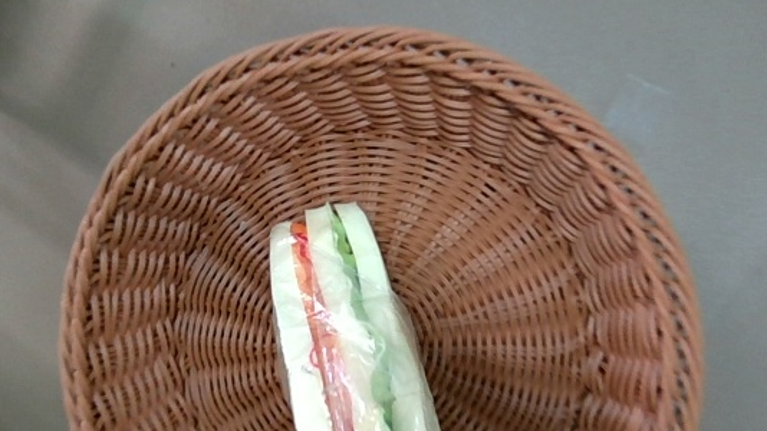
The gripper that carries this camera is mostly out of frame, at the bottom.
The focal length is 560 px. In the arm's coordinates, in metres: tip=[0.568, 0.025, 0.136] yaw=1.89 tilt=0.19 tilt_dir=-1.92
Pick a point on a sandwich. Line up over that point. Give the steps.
Sandwich: pixel (348, 369)
Spot straight below the gripper: (379, 383)
Error right in the image ~ -0.012 m
Error up in the image ~ 0.004 m
Image right, in the arm's axes = (cos(yaw), sin(yaw)) = (cos(1.89), sin(1.89)) = (-0.314, 0.949)
Image up, in the arm's axes = (-sin(yaw), cos(yaw)) = (-0.949, -0.314)
Move = error right * image right + error up * image up = -0.012 * (-0.314, 0.949) + 0.004 * (-0.949, -0.314) = (0.000, -0.013) m
New position = tip + move = (0.568, 0.025) + (0.000, -0.013) = (0.568, 0.012) m
Distance to move = sqrt(0.000**2 + (-0.013)**2) = 0.013 m
Lined up before moving (within 0.02 m)? 0.013 < 0.02, so yes
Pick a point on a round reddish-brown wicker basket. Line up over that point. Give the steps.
Round reddish-brown wicker basket: pixel (552, 211)
Spot straight below the gripper: (379, 383)
Error right in the image ~ 0.071 m
Error up in the image ~ 0.063 m
Image right, in the arm's axes = (cos(yaw), sin(yaw)) = (cos(1.89), sin(1.89)) = (-0.314, 0.949)
Image up, in the arm's axes = (-sin(yaw), cos(yaw)) = (-0.949, -0.314)
Move = error right * image right + error up * image up = 0.071 * (-0.314, 0.949) + 0.063 * (-0.949, -0.314) = (-0.082, 0.048) m
New position = tip + move = (0.568, 0.025) + (-0.082, 0.048) = (0.486, 0.073) m
Distance to move = sqrt((-0.082)**2 + 0.048**2) = 0.095 m
Lined up before moving (within 0.02 m)? 0.095 >= 0.02, so no
